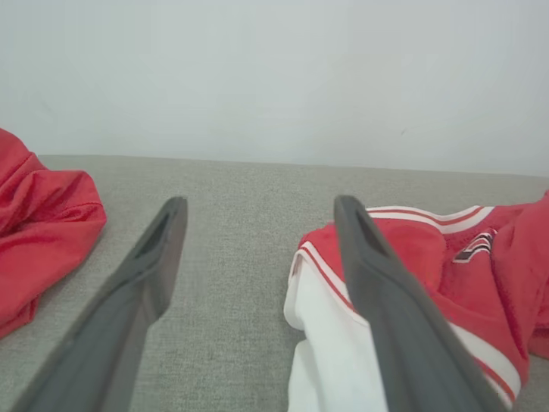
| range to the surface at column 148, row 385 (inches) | 8 |
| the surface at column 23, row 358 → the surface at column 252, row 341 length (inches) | 5 |
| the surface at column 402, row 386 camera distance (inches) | 3 |
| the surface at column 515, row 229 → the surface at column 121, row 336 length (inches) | 10 |
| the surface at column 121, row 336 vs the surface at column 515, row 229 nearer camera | surface at column 121, row 336 |
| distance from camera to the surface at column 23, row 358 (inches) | 8 |
